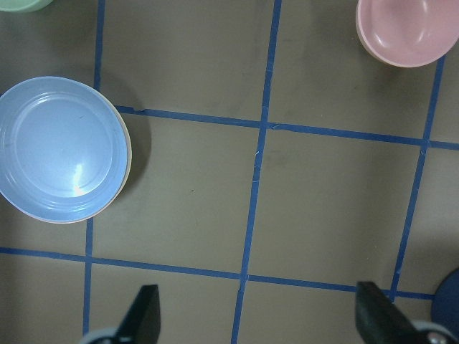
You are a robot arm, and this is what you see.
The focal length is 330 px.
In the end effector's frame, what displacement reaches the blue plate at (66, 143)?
10.1 inches left, 2.7 inches up, 13.3 inches forward
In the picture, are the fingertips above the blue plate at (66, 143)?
no
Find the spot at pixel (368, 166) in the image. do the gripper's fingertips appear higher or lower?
lower
